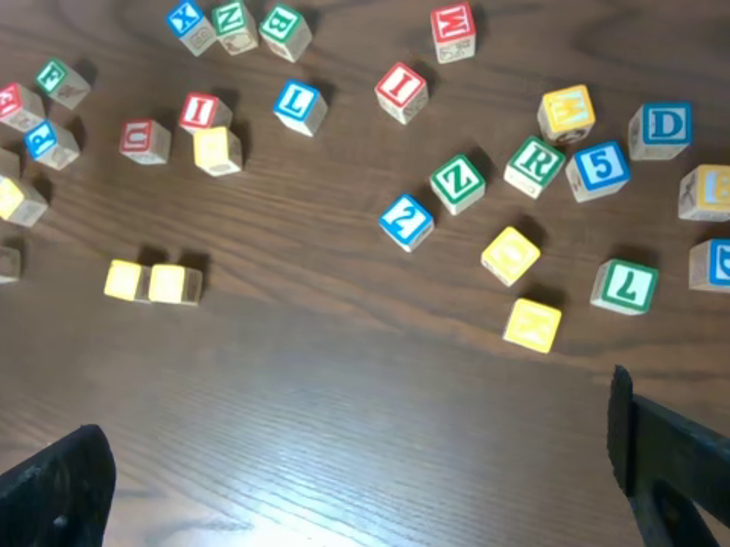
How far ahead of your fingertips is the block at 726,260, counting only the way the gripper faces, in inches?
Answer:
8.7 in.
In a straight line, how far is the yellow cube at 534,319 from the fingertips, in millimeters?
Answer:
277 mm.
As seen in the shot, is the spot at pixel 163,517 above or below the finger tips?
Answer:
Below.
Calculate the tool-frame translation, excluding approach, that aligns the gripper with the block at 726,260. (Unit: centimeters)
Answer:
24.5 cm right / 5.4 cm down.
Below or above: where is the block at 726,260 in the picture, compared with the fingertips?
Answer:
Above.
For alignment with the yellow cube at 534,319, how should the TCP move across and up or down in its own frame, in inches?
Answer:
5.1 in right / 3.9 in down.
